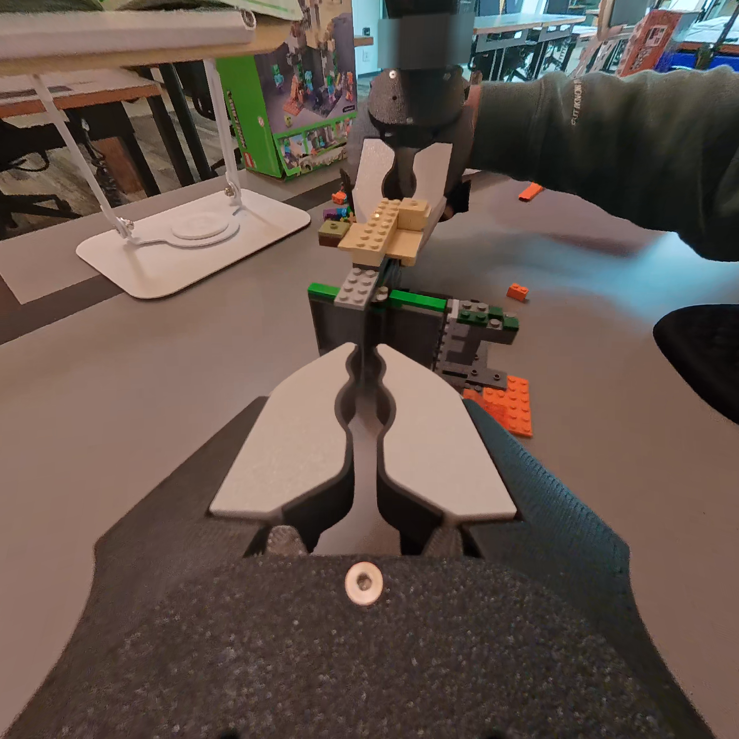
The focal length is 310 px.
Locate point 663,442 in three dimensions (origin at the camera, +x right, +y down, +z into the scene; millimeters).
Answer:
(194, 48, 204)

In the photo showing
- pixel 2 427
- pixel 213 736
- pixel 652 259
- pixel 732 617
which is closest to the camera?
pixel 213 736

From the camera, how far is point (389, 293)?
0.587 ft

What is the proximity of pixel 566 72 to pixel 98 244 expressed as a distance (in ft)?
19.79

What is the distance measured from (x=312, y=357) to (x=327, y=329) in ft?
0.22

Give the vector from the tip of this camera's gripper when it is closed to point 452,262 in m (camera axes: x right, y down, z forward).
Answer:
(0.093, -0.109, 0.197)

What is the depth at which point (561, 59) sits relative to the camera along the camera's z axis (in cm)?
415.2

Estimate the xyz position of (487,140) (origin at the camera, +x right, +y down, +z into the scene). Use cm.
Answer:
(11.2, -21.7, 29.3)

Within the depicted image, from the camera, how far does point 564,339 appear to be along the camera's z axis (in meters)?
0.26

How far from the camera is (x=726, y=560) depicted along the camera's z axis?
0.528 feet

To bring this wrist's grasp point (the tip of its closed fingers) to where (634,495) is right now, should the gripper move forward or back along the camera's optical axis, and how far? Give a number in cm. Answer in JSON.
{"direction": "forward", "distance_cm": 3.8}

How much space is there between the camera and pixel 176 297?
0.965ft

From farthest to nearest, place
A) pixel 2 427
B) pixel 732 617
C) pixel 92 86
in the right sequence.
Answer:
pixel 92 86, pixel 2 427, pixel 732 617

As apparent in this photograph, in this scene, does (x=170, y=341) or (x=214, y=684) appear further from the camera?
(x=170, y=341)

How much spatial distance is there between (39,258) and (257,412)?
0.43m

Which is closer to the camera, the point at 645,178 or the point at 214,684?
the point at 214,684

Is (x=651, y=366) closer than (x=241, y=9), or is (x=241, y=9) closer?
(x=651, y=366)

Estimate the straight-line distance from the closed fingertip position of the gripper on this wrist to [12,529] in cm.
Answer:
21.3

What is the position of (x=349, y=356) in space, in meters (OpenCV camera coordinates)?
(-0.007, -0.005, 0.115)

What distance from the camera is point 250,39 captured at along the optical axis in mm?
286

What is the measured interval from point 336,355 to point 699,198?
35.1 cm

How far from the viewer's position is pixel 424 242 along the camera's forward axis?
0.761 feet

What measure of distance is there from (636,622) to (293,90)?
0.59 meters

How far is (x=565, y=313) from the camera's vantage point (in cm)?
28.7

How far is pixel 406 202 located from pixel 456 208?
0.262 ft

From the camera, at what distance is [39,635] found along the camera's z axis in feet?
0.45

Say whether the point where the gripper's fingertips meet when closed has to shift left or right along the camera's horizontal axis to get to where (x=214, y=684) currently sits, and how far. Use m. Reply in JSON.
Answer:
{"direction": "left", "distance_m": 0.018}
